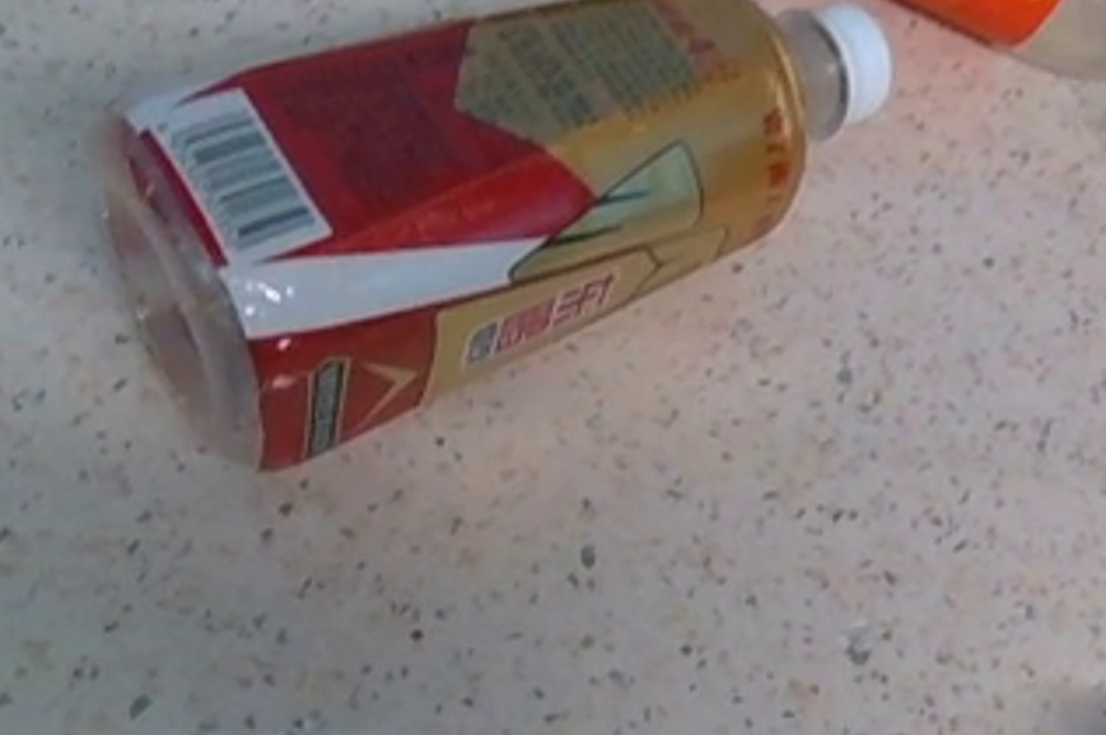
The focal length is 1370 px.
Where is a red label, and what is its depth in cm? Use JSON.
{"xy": [481, 211], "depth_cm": 25.6}
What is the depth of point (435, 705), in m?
0.274
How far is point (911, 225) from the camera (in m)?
0.371
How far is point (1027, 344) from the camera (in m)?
0.364
